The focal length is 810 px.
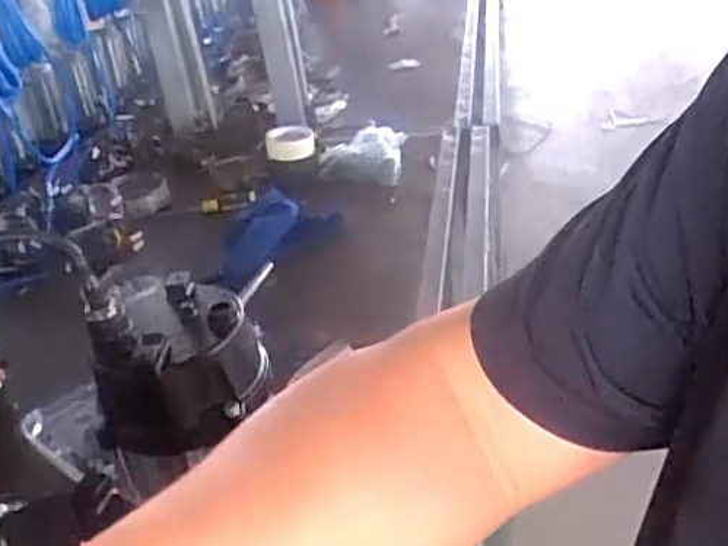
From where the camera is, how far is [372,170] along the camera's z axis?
1.612 metres

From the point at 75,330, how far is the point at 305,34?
1.804 meters

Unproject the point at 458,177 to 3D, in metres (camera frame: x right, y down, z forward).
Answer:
(0.183, -0.184, 1.574)

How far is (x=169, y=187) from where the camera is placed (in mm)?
1699

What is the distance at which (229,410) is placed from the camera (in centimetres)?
55.0

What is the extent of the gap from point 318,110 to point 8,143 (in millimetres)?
711

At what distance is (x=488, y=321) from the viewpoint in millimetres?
363

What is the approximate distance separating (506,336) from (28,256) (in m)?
1.237

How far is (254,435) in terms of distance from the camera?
0.335 m

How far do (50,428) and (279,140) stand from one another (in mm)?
753

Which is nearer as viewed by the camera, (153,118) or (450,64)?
(153,118)

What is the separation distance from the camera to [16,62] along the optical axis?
1.369 meters

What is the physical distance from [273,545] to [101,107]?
208.6 cm

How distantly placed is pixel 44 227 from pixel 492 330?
4.268 feet

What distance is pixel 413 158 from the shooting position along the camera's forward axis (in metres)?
1.644

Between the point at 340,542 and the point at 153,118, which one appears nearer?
the point at 340,542

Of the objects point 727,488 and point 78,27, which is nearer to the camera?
point 727,488

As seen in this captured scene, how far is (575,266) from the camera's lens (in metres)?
0.327

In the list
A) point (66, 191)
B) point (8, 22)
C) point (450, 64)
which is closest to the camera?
point (8, 22)

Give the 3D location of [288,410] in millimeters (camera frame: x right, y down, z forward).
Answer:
(-32, 58, 344)

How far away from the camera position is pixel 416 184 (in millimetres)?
1641

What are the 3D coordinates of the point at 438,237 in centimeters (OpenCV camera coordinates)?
(14.1, -6.8, 154.9)

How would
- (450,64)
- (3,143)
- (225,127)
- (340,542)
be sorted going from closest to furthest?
1. (340,542)
2. (3,143)
3. (225,127)
4. (450,64)
